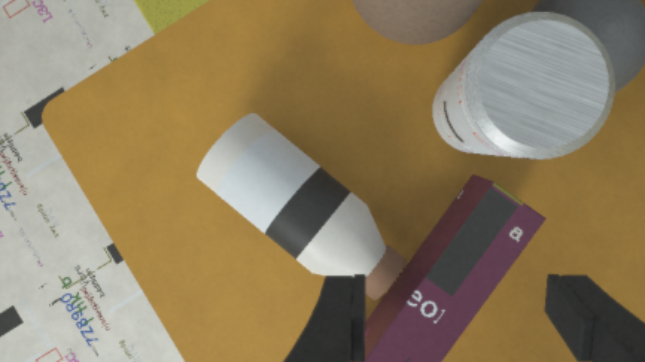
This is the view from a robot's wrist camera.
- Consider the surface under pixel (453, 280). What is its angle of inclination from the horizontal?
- 0 deg
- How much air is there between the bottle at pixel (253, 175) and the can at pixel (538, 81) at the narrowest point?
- 61 millimeters
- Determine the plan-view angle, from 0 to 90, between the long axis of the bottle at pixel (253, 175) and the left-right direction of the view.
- 39 deg
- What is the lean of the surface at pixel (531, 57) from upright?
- 90 deg
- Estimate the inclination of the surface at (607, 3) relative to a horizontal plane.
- 22 deg
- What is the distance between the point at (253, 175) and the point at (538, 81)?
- 155 millimeters
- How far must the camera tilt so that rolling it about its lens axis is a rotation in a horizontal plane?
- 9 deg
